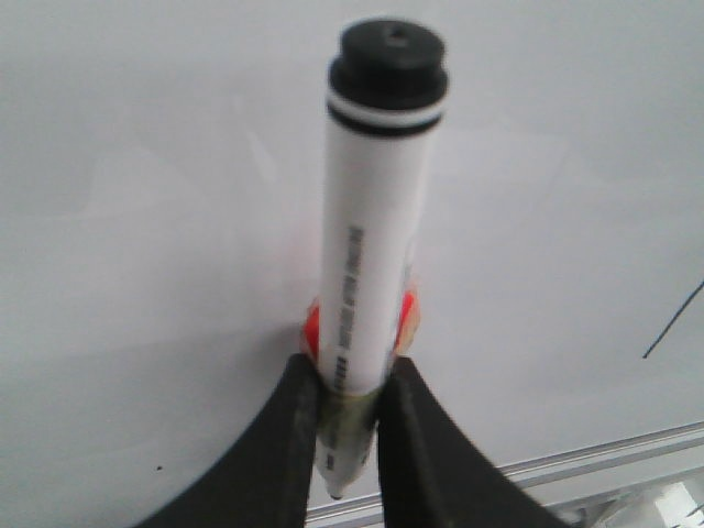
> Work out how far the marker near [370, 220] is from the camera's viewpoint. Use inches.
3 in
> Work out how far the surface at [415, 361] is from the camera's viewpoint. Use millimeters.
166 mm
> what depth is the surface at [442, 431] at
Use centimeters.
8 cm
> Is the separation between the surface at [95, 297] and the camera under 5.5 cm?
No
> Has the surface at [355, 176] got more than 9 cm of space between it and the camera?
No
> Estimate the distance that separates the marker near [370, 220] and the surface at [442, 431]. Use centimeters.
4 cm
